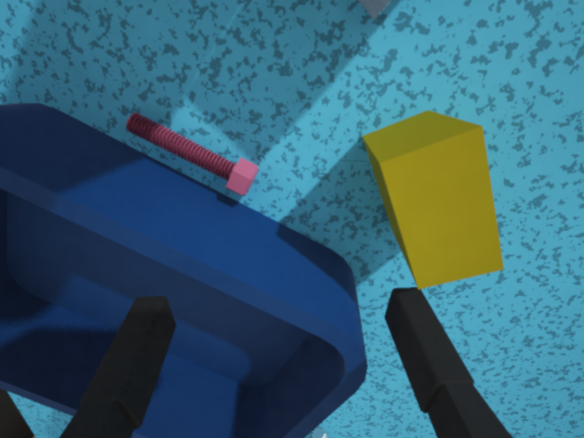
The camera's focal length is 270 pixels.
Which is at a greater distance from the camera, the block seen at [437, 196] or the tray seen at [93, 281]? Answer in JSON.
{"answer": "tray"}
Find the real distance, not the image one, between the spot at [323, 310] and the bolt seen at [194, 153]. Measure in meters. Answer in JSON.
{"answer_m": 0.072}
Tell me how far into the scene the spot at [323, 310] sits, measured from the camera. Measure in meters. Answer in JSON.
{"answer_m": 0.089}
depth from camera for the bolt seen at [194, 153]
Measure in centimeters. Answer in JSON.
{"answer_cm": 10.1}
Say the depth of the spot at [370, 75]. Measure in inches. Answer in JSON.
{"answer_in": 3.6}
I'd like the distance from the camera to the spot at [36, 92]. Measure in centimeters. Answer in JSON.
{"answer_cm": 10.6}
